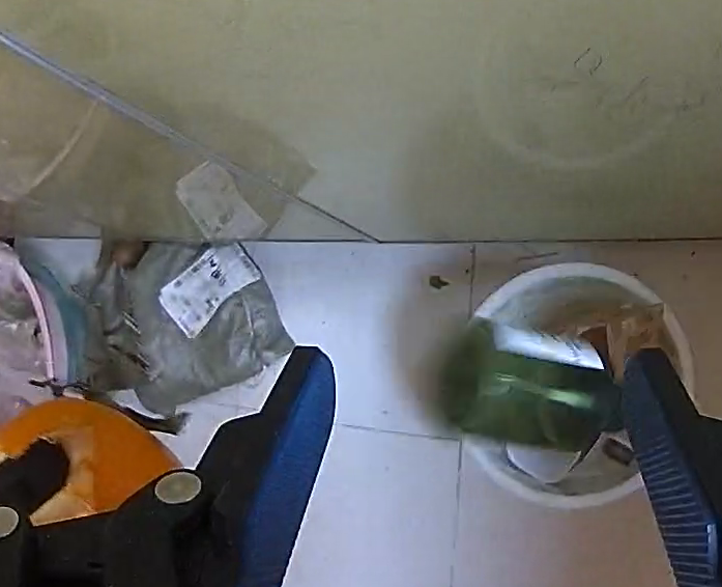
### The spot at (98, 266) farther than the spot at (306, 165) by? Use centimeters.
42.1

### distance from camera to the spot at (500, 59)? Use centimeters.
21.4

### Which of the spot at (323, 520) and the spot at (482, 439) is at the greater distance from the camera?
spot at (323, 520)

